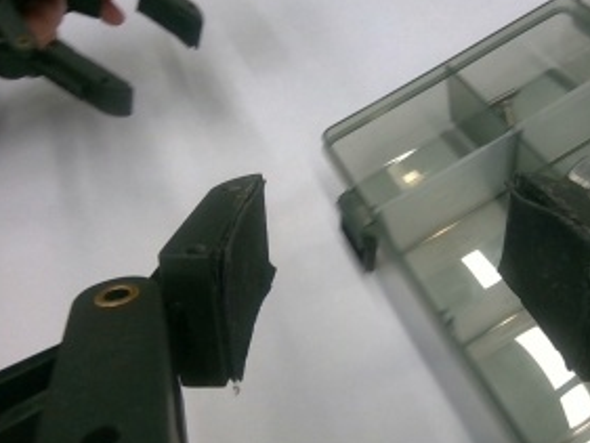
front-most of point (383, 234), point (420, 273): Point (383, 234)
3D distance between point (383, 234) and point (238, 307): 95mm
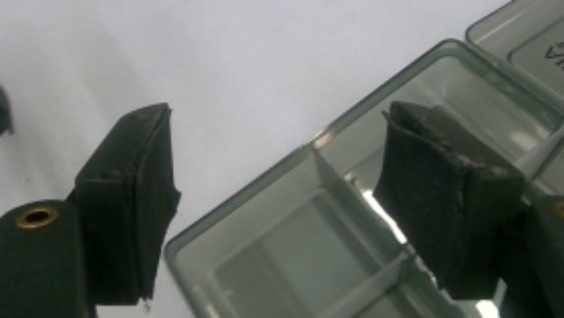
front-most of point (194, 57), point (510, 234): Point (510, 234)
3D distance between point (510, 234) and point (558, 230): 9mm
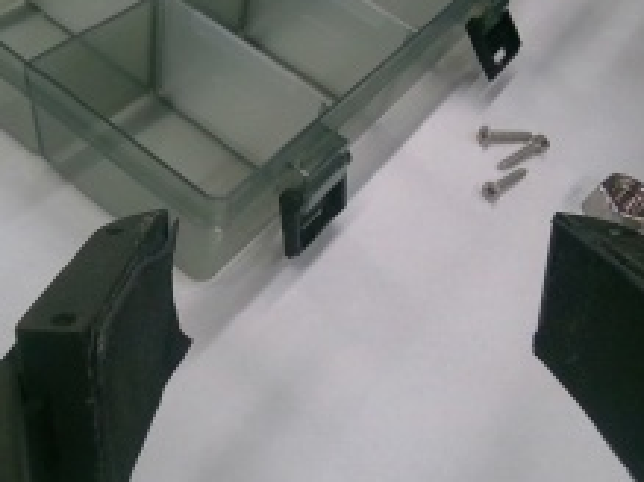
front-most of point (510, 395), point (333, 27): Point (510, 395)
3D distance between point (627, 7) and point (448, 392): 242mm
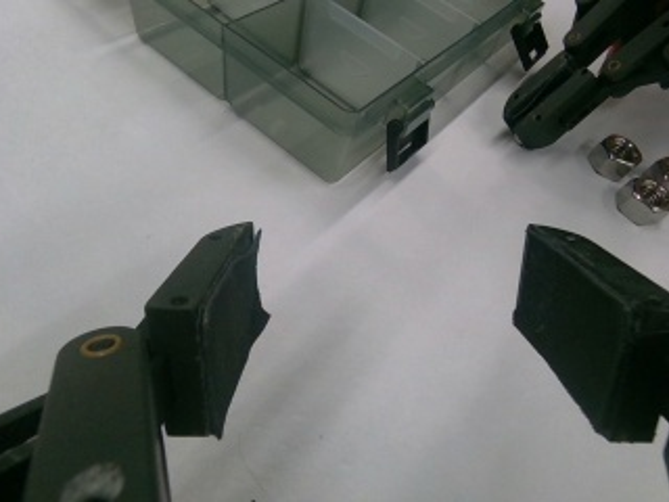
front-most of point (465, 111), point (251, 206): Point (251, 206)
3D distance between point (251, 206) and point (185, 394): 115mm
